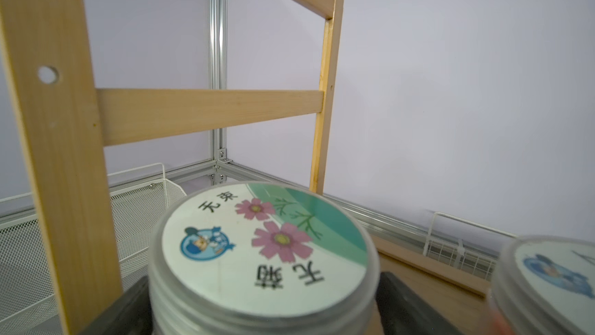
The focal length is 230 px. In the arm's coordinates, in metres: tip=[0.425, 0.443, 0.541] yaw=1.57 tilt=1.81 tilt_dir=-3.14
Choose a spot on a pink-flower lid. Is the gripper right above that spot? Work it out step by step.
Pink-flower lid: pixel (262, 249)
Where the gripper would land: (266, 286)
Gap right in the picture ~ -0.002 m
Gap up in the picture ~ -0.017 m (measured parallel to the ground, though from here the point appears above the landing spot)
Picture right, in the arm's axes = (cos(yaw), sin(yaw)) = (cos(1.57), sin(1.57)) = (0.001, 1.000)
Picture up, in the arm's axes = (-sin(yaw), cos(yaw)) = (-1.000, 0.001)
Move = gap right * picture right + gap up * picture up = -0.002 * (0.001, 1.000) + (-0.017) * (-1.000, 0.001) = (0.017, -0.002) m
New position = tip + move = (0.425, 0.443) + (0.017, -0.002) = (0.442, 0.441) m
Length of the move = sqrt(0.017**2 + (-0.002)**2) = 0.017 m
Lined up (within 0.02 m)? 0.017 < 0.02, so yes
